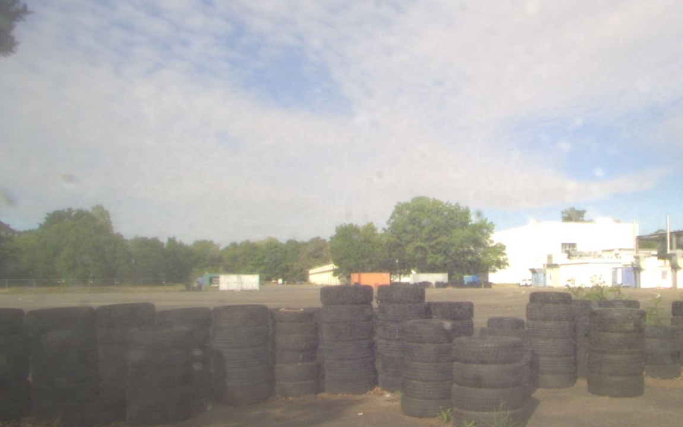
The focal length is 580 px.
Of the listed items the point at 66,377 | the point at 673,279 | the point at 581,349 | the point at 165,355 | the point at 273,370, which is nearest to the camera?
the point at 165,355

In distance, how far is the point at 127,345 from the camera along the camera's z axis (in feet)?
22.5

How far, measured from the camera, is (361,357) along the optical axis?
7161 millimetres

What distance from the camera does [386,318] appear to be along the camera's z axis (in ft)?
23.6

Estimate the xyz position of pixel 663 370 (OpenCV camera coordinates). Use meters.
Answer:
(4.67, 2.18, 7.77)

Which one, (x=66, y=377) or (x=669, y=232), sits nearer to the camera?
(x=66, y=377)

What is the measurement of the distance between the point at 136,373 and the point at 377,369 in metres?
2.98

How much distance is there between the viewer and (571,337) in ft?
23.5

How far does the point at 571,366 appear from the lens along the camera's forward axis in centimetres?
704

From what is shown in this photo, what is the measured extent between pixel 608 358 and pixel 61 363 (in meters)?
6.15

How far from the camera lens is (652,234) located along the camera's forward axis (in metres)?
72.6

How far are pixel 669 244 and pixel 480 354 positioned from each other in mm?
74824

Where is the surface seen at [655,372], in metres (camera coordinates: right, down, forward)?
(4.55, 2.20, 7.78)

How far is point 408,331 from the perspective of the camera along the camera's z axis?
7077 mm

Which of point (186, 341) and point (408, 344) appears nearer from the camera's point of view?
point (186, 341)

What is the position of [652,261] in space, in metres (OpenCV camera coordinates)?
(41.42, 5.85, 72.72)

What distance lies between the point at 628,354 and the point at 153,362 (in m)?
5.30

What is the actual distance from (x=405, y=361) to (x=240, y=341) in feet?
6.59

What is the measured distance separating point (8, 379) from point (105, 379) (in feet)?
2.99

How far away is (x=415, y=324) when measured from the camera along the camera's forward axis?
586 cm

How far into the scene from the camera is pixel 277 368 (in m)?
7.13

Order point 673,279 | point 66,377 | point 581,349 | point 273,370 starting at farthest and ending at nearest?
point 673,279
point 581,349
point 273,370
point 66,377
